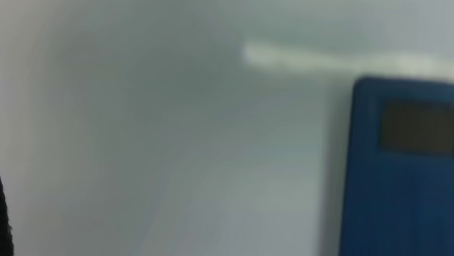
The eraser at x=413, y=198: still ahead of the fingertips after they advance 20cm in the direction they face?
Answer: Nope.
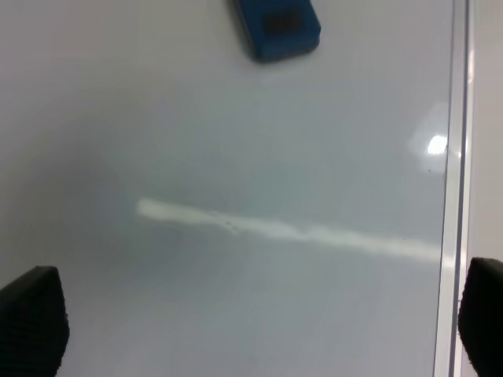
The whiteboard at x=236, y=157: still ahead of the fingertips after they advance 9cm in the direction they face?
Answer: Yep.
